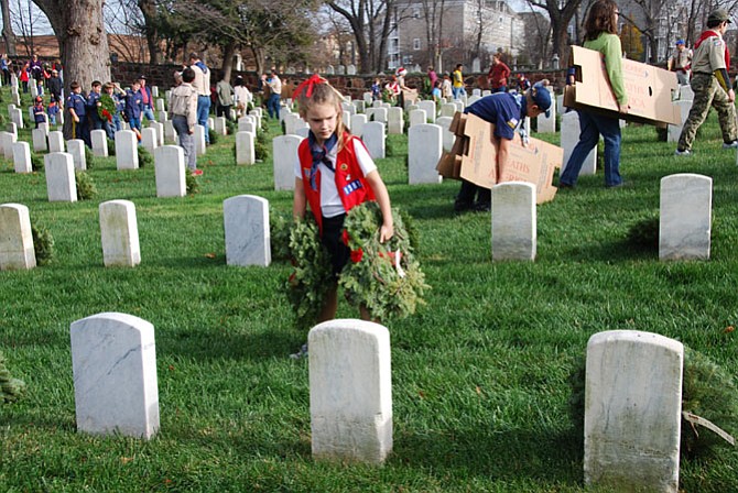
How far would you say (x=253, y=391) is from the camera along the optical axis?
4.46 m

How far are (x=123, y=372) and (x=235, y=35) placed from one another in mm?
33832

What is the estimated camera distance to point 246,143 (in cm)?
1619

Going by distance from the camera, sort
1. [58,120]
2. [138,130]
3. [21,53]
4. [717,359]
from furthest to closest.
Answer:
1. [21,53]
2. [58,120]
3. [138,130]
4. [717,359]

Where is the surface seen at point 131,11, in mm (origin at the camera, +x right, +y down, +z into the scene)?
(-13176, -13053, 45375)

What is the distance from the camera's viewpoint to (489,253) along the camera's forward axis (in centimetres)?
738

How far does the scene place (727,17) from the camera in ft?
35.3

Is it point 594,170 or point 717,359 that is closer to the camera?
point 717,359

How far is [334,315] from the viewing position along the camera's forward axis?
518cm

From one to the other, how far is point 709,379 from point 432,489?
1.22 meters

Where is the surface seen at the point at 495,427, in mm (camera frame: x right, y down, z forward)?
(593, 852, 3844)

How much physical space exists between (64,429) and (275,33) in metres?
34.5

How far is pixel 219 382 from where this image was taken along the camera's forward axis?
463cm

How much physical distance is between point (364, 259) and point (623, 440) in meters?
1.86

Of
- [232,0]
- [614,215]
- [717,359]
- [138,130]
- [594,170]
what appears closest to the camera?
[717,359]

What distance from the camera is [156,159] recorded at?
1220cm

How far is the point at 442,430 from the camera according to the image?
387 cm

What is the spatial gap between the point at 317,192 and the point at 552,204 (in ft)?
16.2

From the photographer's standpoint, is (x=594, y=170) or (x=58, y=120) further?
(x=58, y=120)

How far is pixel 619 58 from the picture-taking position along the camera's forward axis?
30.2ft

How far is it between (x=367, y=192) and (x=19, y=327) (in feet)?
9.58

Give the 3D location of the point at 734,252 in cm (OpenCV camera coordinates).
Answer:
(292, 5, 654)

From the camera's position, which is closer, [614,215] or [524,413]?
[524,413]
